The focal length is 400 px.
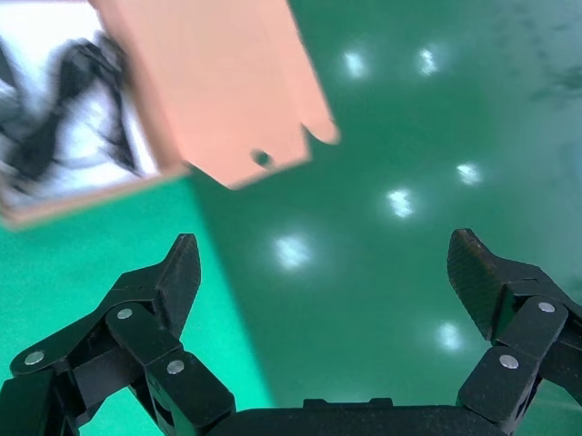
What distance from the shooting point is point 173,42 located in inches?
17.80

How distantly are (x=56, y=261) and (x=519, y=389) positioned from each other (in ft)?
1.381

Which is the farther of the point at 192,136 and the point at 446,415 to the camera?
the point at 192,136

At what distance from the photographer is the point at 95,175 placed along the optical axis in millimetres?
428

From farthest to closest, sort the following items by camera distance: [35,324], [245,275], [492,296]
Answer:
[245,275]
[35,324]
[492,296]

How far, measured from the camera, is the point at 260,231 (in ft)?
1.761

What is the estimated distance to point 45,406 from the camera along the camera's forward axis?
7.5 centimetres

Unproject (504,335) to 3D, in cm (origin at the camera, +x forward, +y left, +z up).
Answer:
(8.7, -4.8, -2.6)

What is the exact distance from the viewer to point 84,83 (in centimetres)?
44.0

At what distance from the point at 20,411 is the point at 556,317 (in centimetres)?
11.7

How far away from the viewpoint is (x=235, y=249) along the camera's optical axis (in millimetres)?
507

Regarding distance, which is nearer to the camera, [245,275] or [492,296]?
[492,296]

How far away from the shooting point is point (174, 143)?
18.19 inches

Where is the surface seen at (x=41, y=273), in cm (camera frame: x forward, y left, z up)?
(38.2, 24.0, -5.4)

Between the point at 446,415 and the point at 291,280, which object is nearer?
the point at 446,415

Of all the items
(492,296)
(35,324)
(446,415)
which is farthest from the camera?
(35,324)

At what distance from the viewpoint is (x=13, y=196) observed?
0.381m

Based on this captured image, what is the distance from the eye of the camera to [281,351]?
512 mm

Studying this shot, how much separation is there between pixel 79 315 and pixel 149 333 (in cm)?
35.3

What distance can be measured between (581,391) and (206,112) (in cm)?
44.5

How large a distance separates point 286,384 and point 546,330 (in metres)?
0.460

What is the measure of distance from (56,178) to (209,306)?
0.698 ft

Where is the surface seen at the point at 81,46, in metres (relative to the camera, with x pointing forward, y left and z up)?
(0.447, 0.235, 0.192)
